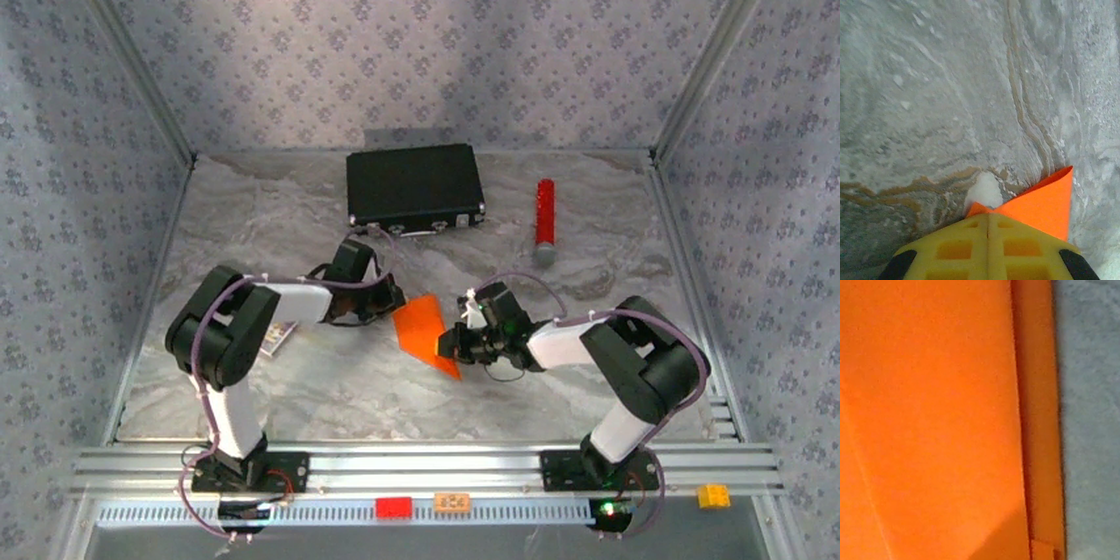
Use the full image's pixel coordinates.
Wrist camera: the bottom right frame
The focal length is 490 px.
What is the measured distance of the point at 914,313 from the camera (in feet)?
0.272

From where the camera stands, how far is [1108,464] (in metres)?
0.068

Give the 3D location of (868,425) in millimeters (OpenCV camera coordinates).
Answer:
(-22, 1, 93)

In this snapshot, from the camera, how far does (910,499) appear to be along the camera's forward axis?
8.8 cm

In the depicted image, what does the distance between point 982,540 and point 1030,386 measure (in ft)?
0.084

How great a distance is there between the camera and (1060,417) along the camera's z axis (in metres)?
0.072

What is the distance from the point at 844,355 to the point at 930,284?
2.6 cm

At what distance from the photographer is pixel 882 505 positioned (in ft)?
0.304

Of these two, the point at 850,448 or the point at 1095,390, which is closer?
the point at 1095,390

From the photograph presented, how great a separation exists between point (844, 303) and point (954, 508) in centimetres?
4.6

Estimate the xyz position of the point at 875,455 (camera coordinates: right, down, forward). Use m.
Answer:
(-0.020, 0.007, 0.093)

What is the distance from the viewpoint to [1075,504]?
0.072m

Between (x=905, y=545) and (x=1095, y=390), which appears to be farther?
(x=905, y=545)

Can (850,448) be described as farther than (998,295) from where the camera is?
Yes

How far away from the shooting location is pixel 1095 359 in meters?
0.068

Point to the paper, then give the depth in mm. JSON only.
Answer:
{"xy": [891, 396], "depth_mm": 88}

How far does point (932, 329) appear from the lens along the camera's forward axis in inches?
3.18
